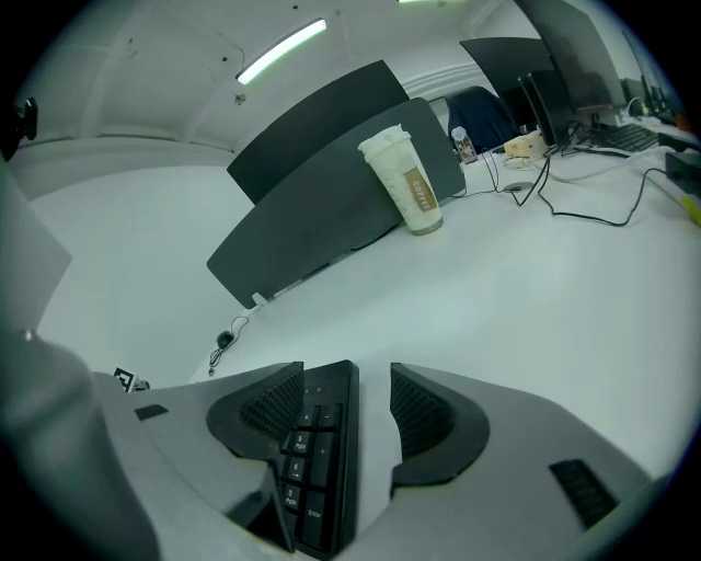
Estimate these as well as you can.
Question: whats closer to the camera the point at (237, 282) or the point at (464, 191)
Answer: point at (464, 191)

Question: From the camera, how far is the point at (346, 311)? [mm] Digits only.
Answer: 238

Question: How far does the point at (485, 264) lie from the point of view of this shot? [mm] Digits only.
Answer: 150

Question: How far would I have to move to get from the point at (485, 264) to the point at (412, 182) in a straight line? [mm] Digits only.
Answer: 166

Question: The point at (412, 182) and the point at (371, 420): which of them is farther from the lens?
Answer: point at (412, 182)

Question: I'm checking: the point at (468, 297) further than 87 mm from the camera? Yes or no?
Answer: Yes.

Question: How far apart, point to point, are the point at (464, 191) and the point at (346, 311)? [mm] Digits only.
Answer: 420

